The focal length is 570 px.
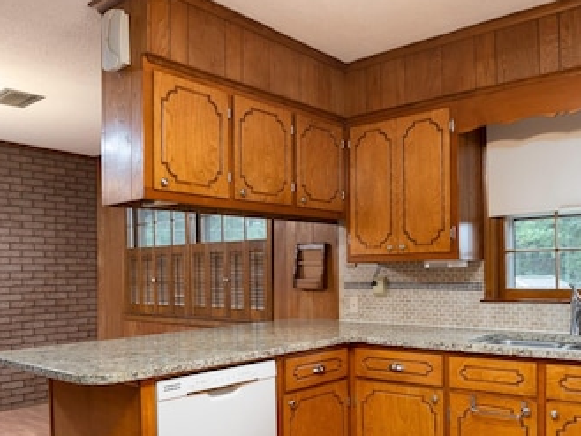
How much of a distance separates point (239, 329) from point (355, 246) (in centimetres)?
85

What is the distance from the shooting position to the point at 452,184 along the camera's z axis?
9.78 ft

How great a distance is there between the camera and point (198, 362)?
2144 mm

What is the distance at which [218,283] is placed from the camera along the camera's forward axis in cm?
474

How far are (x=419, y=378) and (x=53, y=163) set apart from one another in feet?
14.9

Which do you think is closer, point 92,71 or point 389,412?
point 389,412

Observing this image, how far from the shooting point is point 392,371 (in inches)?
108

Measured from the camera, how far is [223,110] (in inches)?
112

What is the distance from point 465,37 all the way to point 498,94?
371 millimetres

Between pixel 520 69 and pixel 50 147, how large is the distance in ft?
14.8

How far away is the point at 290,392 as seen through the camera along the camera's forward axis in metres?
2.56

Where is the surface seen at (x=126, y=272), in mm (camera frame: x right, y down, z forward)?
(-1668, 572, 5774)

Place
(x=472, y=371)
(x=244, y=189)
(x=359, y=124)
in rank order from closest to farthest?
(x=472, y=371)
(x=244, y=189)
(x=359, y=124)

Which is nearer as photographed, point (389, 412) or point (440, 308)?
point (389, 412)

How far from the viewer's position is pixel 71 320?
5.79m

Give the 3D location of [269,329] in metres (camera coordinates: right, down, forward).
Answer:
(-0.12, 0.66, 3.27)

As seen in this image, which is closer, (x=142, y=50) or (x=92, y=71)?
(x=142, y=50)

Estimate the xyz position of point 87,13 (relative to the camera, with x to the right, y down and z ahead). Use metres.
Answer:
(-0.98, -0.98, 2.85)

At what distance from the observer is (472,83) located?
3010mm

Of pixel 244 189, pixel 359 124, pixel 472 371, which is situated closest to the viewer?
pixel 472 371

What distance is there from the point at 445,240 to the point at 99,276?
4.25 meters

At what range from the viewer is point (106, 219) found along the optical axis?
6.08 m

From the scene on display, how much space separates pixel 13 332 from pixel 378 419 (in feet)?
13.1
